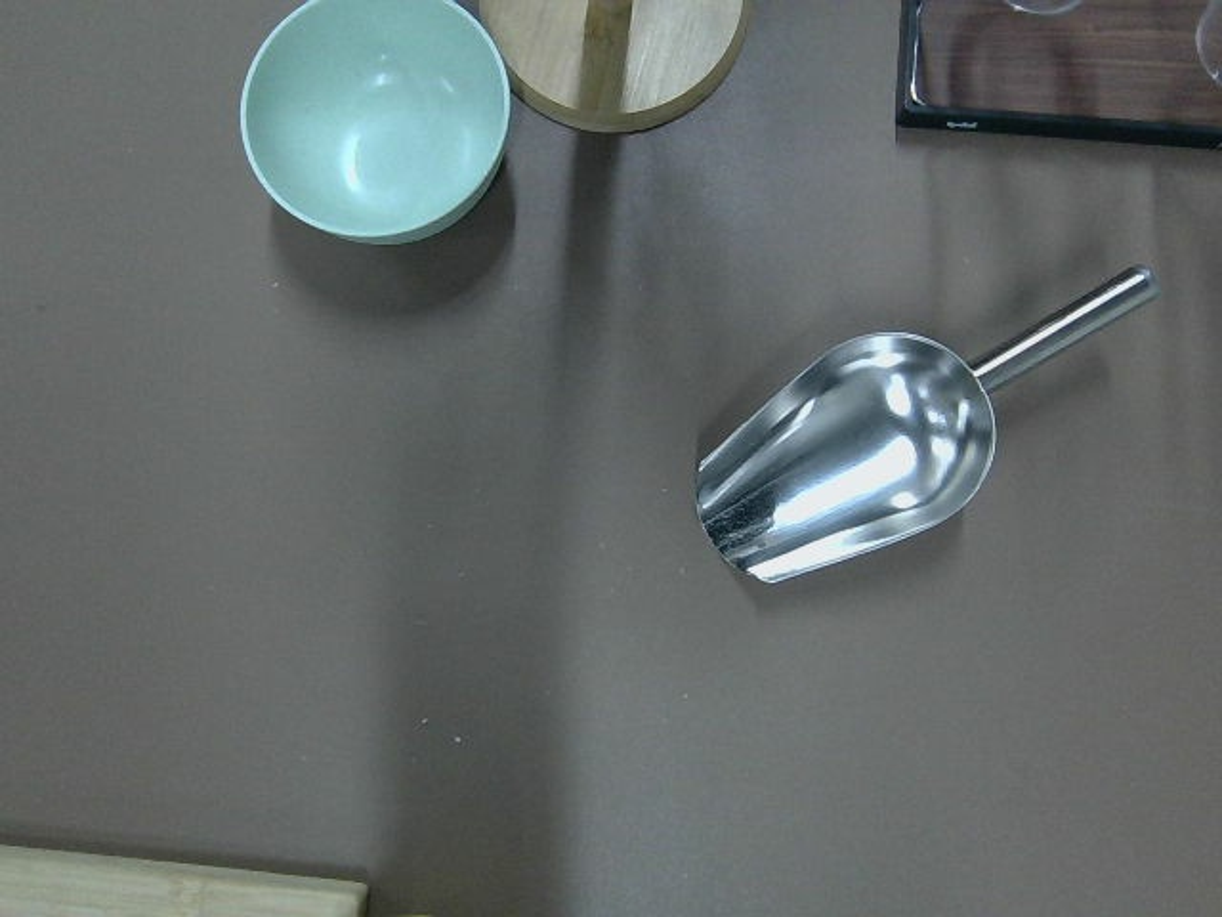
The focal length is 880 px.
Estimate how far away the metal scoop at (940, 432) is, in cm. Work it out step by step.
Physical size ≈ 8.7 cm
Edges: (901, 333), (968, 502)
Apparent size = sqrt((968 - 901)^2 + (502 - 333)^2) = 182 px
Distance = focal length * physical size / apparent size = 880 * 8.7 / 182 = 42.1 cm
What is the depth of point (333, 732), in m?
0.451
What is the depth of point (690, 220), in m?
0.482
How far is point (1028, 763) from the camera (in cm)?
43.8
